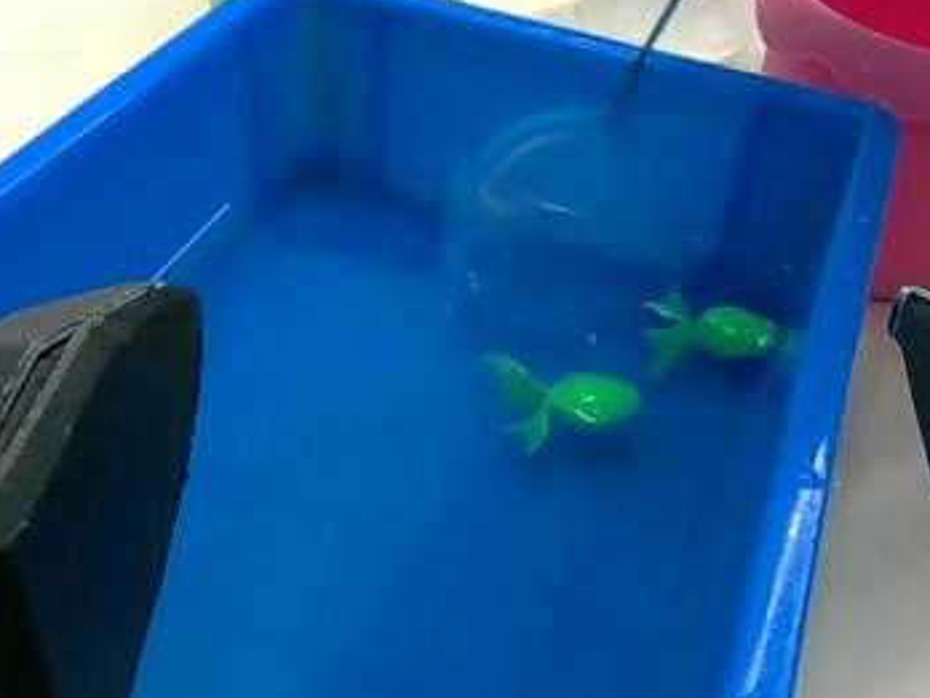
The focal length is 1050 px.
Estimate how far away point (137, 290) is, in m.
0.084
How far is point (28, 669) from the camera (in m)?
0.061
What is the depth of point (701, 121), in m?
0.280
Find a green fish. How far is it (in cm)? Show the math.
Pixel: (725, 330)
Edges: (648, 337), (755, 315)
Span in pixels = √((755 − 648)² + (337 − 315)²) = 109 px
Actual span ≈ 3.1 cm
Depth = focal length × actual span ÷ span in pixels = 1050 × 3.1 ÷ 109 = 29.9 cm
